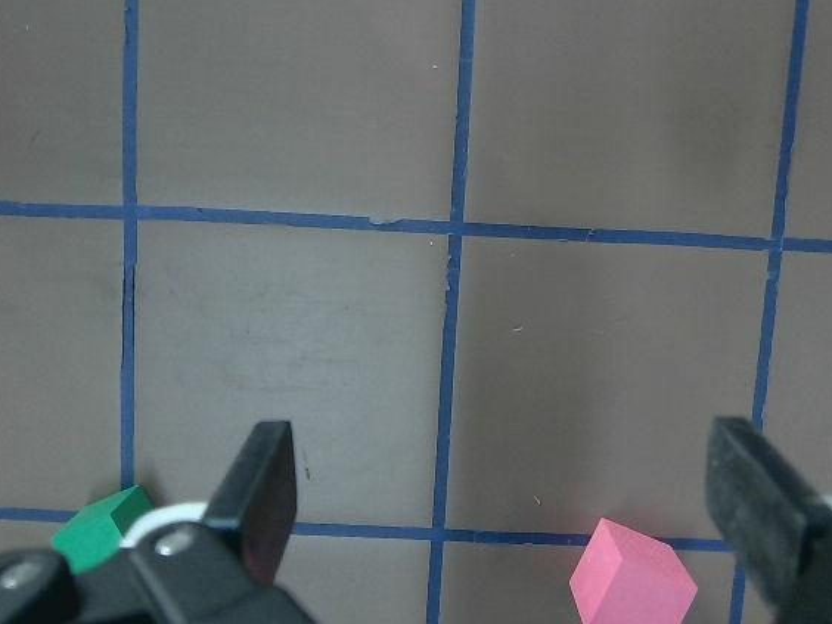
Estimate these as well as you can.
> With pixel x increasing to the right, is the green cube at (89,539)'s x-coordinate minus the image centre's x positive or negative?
Negative.
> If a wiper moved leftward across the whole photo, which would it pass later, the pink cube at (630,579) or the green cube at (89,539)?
The green cube.
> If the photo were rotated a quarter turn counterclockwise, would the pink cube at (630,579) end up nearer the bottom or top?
Top.
